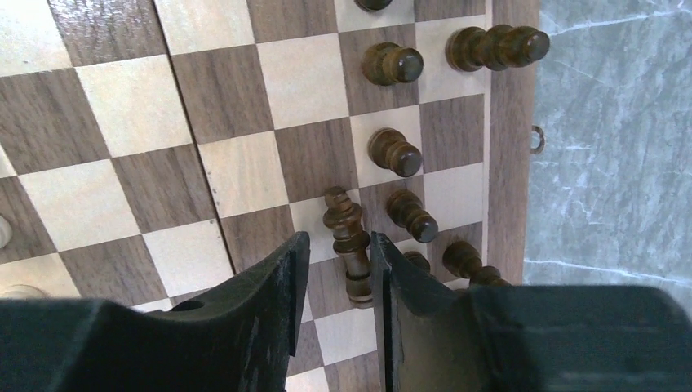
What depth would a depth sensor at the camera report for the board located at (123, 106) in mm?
Somewhere near 120mm.
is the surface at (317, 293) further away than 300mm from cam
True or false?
False
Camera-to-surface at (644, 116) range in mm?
Looks like 206mm.
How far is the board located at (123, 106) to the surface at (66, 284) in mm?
That's roughly 75mm.
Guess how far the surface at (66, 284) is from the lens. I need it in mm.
Close to 136mm.
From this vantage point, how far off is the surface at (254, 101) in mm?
Its depth is about 129mm.
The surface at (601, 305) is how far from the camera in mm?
It's 33mm away.
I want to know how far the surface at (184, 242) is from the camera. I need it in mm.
It's 141mm away.
